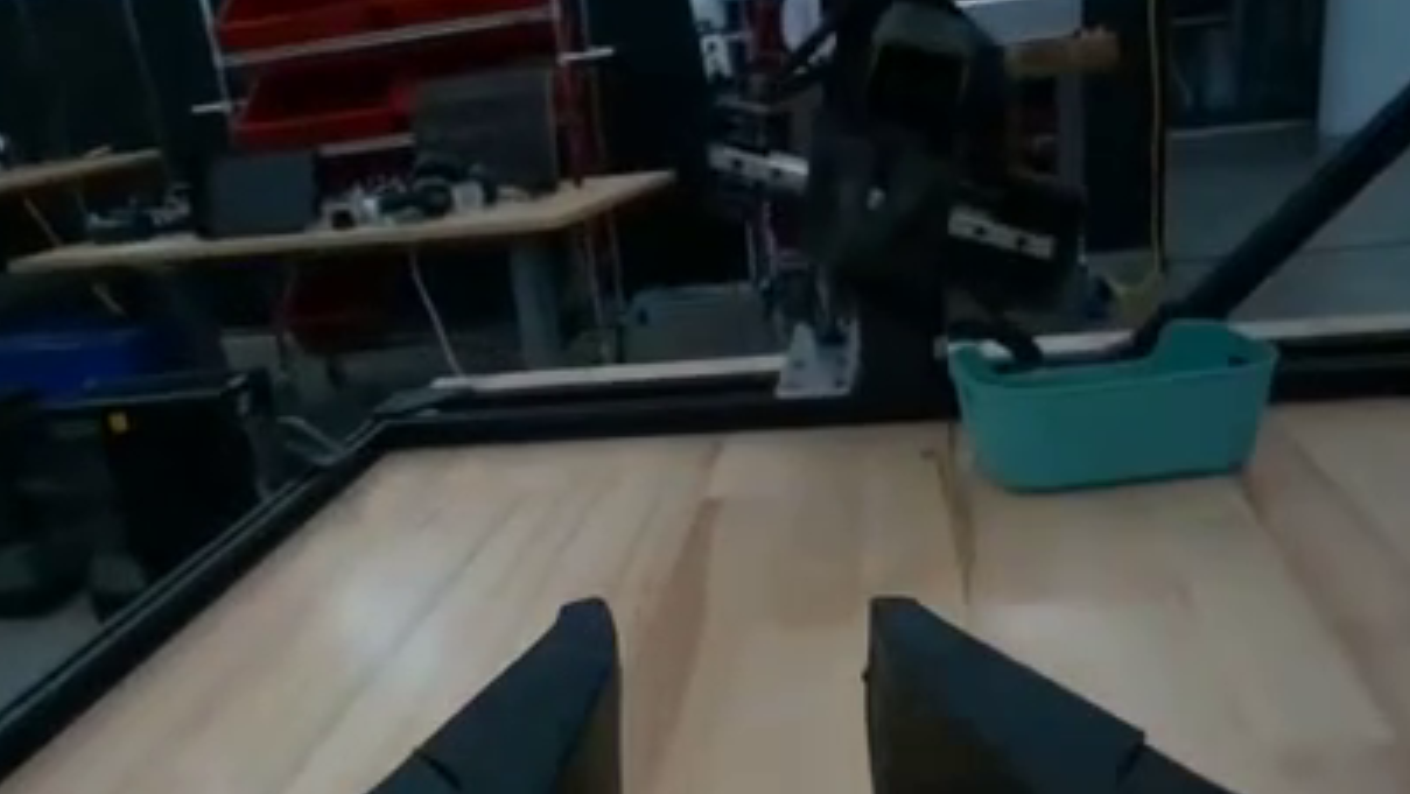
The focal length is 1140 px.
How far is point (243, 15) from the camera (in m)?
3.73
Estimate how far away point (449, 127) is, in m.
3.43
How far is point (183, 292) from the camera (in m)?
3.40
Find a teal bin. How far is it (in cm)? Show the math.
Pixel: (1152, 417)
Edges: (962, 421), (1268, 392)
Size in pixels = sqrt((1268 - 962)**2 + (421 - 392)**2) = 307 px
Real size ~ 15.2 cm
Depth = focal length * real size / size in pixels = 1140 * 15.2 / 307 = 56.4 cm
